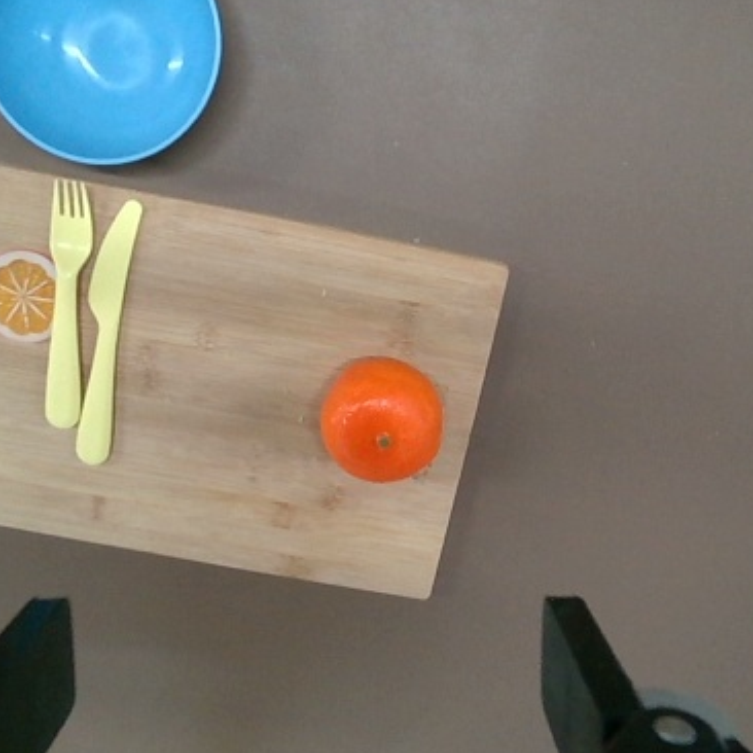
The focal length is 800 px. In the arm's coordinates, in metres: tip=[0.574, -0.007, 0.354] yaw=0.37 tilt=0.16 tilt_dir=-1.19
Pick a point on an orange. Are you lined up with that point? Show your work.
Orange: at (383, 412)
Spot straight below the gripper: (341, 277)
Error right in the image ≈ 0.023 m
Error up in the image ≈ -0.068 m
Image right, in the arm's axes = (cos(yaw), sin(yaw)) = (cos(0.37), sin(0.37)) = (0.932, 0.362)
Image up, in the arm's axes = (-sin(yaw), cos(yaw)) = (-0.362, 0.932)
Move = error right × image right + error up × image up = 0.023 × (0.932, 0.362) + (-0.068) × (-0.362, 0.932) = (0.046, -0.055) m
Goal = tip + move = (0.574, -0.007) + (0.046, -0.055) = (0.620, -0.062) m
Distance to move = √(0.046² + (-0.055)²) = 0.072 m
Lined up (within 0.02 m)? 0.072 ≥ 0.02, so no
